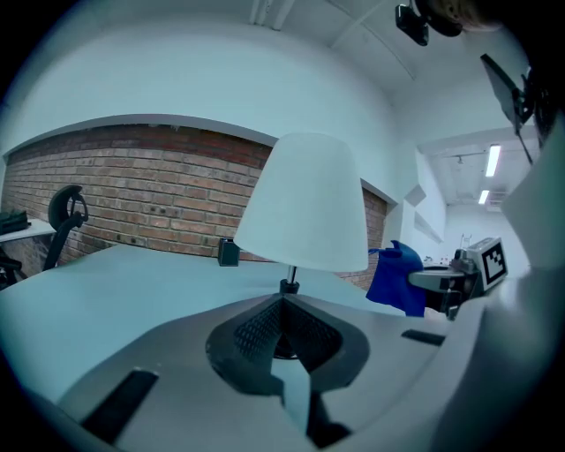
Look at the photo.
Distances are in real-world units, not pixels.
Distance between point column 179, row 298 and point column 225, row 249 please
No need to be exact. -> About 31 centimeters.
Report the depth difference of point column 225, row 249 with respect to point column 357, row 219. No need to be exact. -> About 43 centimeters.
closer to camera: point column 344, row 189 or point column 187, row 271? -> Point column 344, row 189.
What's the straight distance from point column 357, row 219 over to point column 187, row 271? No need to be exact. -> About 59 centimeters.
21 centimeters: is point column 274, row 182 farther than that from the camera? (Y/N) -> N.
quick q: point column 221, row 213 farther from cam than point column 179, row 298? (Y/N) -> Y.
